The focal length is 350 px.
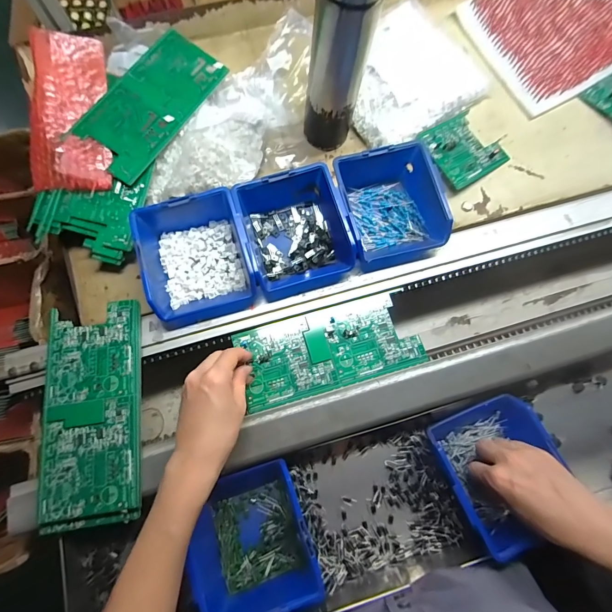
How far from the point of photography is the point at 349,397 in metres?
0.389

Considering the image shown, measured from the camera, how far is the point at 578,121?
52.8 centimetres

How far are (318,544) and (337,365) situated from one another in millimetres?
203

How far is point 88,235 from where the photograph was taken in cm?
41.8

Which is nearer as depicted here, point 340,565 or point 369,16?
point 369,16

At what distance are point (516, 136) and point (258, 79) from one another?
379 mm

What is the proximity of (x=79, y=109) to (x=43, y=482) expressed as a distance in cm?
42.5

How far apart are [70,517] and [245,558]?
7.42 inches

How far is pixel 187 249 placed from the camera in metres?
0.439

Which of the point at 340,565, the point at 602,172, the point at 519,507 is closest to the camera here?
the point at 519,507

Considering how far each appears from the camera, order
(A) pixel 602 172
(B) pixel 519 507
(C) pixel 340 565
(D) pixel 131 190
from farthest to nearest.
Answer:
(A) pixel 602 172
(D) pixel 131 190
(C) pixel 340 565
(B) pixel 519 507

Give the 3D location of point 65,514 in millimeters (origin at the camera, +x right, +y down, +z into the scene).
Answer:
(-238, 206, 334)

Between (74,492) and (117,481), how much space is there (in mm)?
42

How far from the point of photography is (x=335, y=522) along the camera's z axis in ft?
1.324

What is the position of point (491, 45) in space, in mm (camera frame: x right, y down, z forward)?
(281, -395, 536)

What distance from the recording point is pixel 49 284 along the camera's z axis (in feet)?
1.647

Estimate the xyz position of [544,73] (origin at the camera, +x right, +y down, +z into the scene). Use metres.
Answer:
(0.360, -0.352, 0.535)

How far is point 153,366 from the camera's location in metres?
0.494

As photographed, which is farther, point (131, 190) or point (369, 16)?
point (131, 190)

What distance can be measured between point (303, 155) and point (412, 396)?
1.143 ft

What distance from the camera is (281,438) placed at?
37.2cm

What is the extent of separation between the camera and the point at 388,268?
1.436 feet

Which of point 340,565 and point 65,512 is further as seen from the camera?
point 340,565
